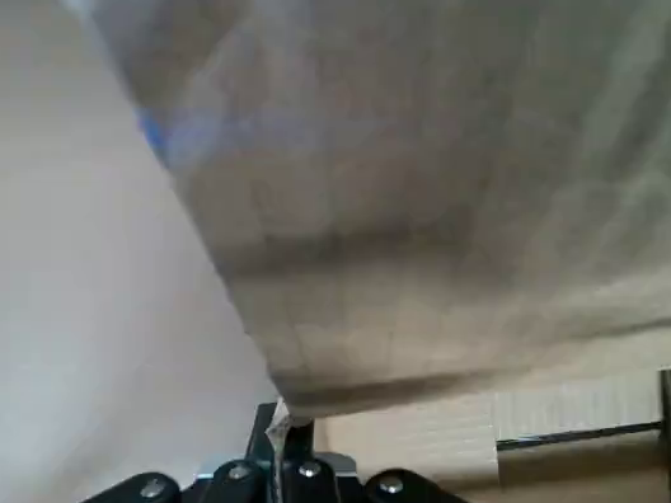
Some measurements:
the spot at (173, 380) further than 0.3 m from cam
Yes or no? yes
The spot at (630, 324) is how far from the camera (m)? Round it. 0.15
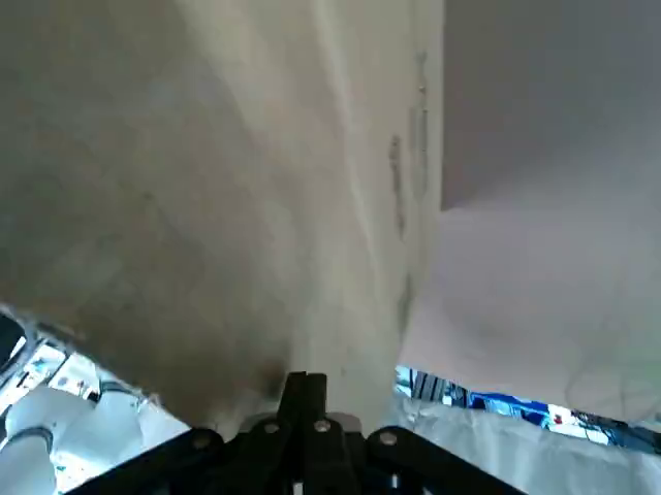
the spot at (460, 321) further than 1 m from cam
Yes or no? no
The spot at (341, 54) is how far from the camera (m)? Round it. 0.18
